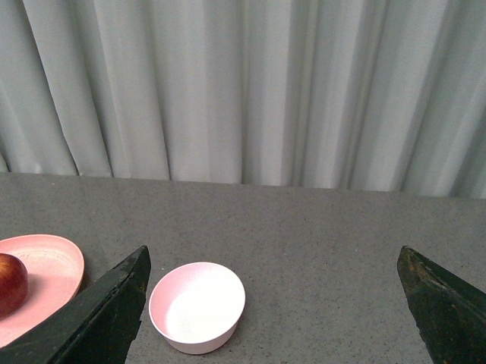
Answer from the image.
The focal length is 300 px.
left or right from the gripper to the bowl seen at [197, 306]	left
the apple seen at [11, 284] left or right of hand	left
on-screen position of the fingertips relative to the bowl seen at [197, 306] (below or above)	above
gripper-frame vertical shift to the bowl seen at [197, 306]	down: 12 in
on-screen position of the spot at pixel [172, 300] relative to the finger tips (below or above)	below
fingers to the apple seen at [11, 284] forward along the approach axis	8 in
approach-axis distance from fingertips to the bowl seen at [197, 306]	8 in
